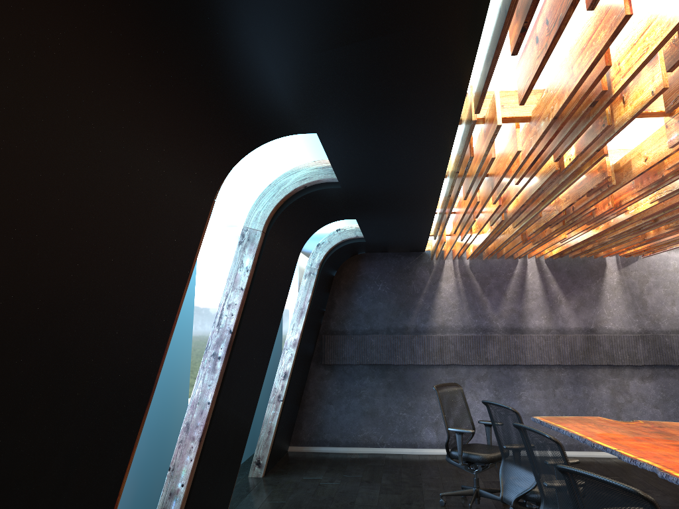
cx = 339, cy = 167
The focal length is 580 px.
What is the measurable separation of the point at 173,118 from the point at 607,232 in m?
5.76

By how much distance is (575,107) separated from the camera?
9.52 ft

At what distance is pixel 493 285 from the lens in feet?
30.8

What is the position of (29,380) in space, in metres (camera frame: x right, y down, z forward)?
(-1.18, 0.81, 2.21)

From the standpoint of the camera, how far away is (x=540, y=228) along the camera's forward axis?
666 cm

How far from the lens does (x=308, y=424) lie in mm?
9134

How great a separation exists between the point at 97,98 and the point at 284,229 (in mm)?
3384

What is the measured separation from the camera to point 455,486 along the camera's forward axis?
7.05 m

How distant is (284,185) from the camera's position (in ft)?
16.5

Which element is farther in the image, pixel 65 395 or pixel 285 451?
pixel 285 451

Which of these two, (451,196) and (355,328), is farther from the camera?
(355,328)

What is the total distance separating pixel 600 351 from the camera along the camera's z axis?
8929mm

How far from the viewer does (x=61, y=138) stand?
2.07 m

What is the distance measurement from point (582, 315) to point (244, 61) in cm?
821

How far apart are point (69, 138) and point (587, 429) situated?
6.04 meters

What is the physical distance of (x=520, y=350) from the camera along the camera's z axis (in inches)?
357

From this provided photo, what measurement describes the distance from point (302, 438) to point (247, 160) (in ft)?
17.2

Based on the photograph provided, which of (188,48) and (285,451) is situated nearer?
(188,48)

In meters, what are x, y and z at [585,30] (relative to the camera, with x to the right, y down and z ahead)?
(1.05, -0.59, 2.49)

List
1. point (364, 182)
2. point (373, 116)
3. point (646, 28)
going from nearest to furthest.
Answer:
1. point (646, 28)
2. point (373, 116)
3. point (364, 182)

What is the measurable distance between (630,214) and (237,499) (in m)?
5.25

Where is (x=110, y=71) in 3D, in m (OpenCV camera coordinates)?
(-0.87, -0.36, 2.21)

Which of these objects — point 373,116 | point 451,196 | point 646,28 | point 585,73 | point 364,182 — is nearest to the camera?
point 646,28
